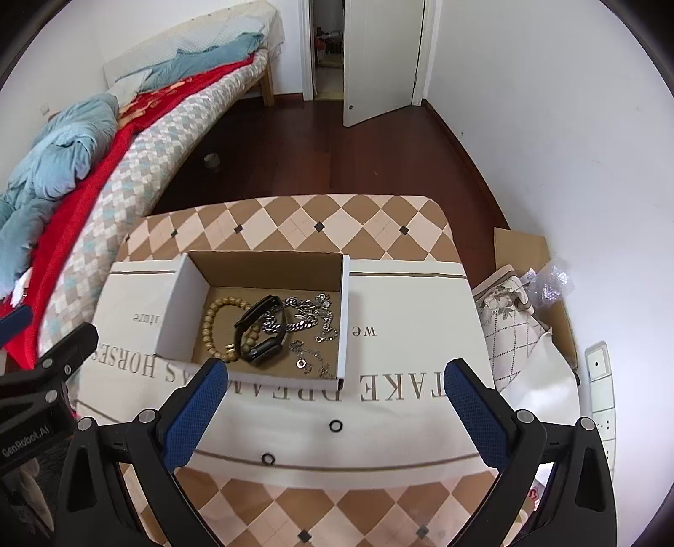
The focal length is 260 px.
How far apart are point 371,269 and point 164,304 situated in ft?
0.933

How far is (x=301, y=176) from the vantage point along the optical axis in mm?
1121

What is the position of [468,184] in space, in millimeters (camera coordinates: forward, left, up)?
(1133, -682, 522)

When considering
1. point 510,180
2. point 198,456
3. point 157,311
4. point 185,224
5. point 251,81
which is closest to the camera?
point 198,456

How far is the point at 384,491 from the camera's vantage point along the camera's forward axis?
19.6 cm

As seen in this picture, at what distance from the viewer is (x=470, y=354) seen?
0.268 meters

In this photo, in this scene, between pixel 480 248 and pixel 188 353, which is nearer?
pixel 188 353

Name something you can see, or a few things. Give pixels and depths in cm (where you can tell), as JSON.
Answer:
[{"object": "white printed cloth", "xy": [400, 404], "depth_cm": 24.3}, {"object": "black smart band", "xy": [263, 330]}, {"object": "open cardboard box", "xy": [341, 319], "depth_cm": 21.5}, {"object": "floral bag", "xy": [510, 324], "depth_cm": 53.3}, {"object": "power strip", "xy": [600, 387]}, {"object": "table", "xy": [286, 223], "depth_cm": 36.5}]

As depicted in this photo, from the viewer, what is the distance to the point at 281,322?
26.4 cm

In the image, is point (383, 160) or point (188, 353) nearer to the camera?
point (188, 353)

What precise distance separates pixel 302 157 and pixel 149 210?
2.948 feet

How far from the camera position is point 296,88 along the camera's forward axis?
159.1 cm

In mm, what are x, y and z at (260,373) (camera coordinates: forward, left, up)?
(259, 80, -93)

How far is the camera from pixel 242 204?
38.8 centimetres

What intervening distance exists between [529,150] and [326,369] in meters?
1.015

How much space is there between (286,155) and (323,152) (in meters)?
0.195

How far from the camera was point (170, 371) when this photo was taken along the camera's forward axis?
255 mm

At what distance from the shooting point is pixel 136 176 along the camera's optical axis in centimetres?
46.4
